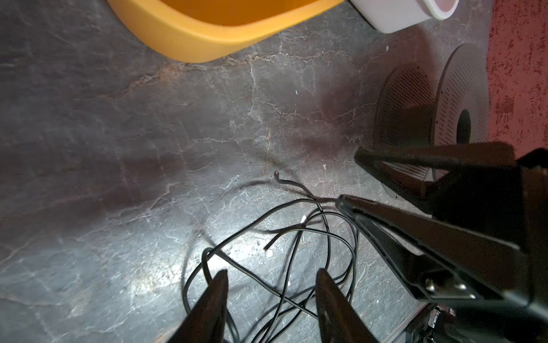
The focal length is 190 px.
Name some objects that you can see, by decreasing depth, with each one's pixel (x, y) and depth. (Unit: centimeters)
- gray plastic spool: [408, 114], 28.5 cm
- black cable: [316, 222], 21.7 cm

